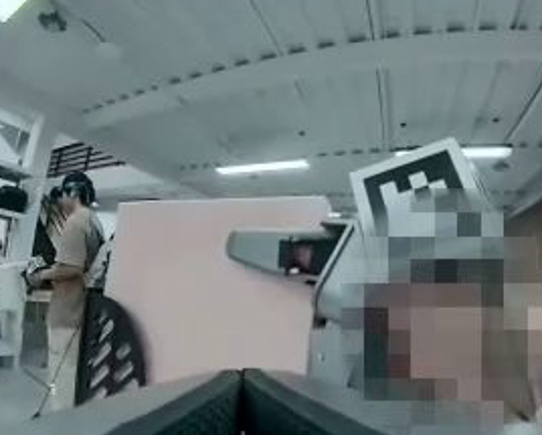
Please tell me the depth of the folder seen at (203,286) as seen from the camera.
A) 0.26 m
B) 0.50 m
A)
The holder seen at (112,346) or the surface at (269,35), which one's closer?
A) the surface at (269,35)
B) the holder seen at (112,346)
B)
Tell me whether the surface at (332,160) is closer to the camera than the surface at (290,102).
A) No
B) Yes
A)
Which of the surface at (377,172) and the surface at (181,65) is at the greater distance from the camera?
A) the surface at (377,172)
B) the surface at (181,65)
B)
Distance of the surface at (225,75) from the lens?
A) 4.15 m
B) 11.19 m
C) 2.53 m
D) 6.81 m
C)
how far away is the surface at (439,122) from the camera in this shot
A) 7.62 m
B) 12.05 m
C) 3.05 m
D) 4.82 m
C)
